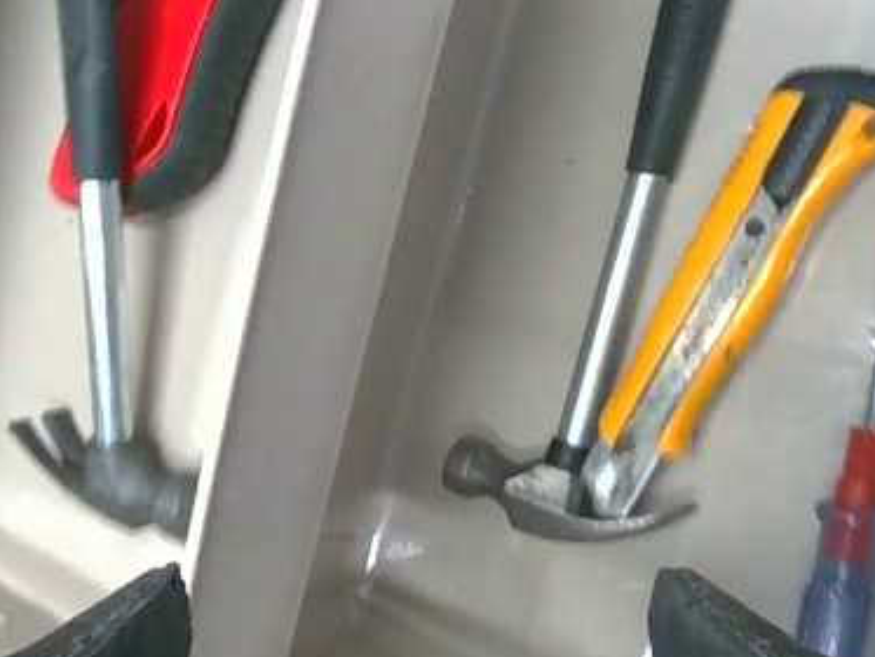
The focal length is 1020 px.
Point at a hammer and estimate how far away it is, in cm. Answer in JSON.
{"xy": [536, 484], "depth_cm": 32.7}
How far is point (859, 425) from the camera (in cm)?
29.2
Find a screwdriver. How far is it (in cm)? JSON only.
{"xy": [840, 594], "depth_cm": 28.4}
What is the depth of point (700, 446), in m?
0.32
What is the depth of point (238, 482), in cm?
21.0
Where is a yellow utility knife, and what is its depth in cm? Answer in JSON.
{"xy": [840, 118], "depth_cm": 27.7}
